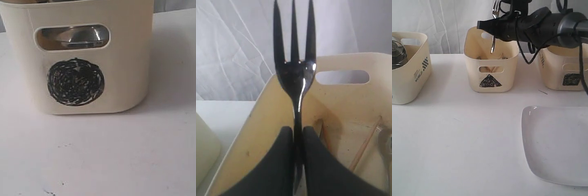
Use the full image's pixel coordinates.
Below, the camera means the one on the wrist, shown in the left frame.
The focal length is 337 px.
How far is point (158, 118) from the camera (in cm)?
41.1
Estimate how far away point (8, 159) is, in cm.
38.1
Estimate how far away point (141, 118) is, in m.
0.414
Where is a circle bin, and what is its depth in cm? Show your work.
Pixel: (126, 70)
Opposite edges: (18, 54), (149, 54)
Size in the image = 149 − 18 = 131 px
Actual size ≈ 15.1 cm
Depth = focal length × actual size ÷ size in the image = 337 × 15.1 ÷ 131 = 38.8 cm
